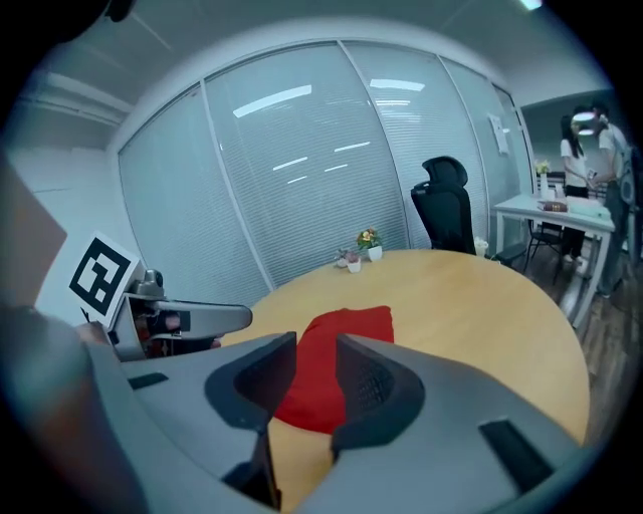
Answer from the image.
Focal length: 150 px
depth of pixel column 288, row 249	1.00 m
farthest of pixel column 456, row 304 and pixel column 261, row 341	Pixel column 456, row 304
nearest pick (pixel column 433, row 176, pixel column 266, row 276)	Pixel column 433, row 176
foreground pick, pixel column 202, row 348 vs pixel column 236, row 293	Pixel column 202, row 348
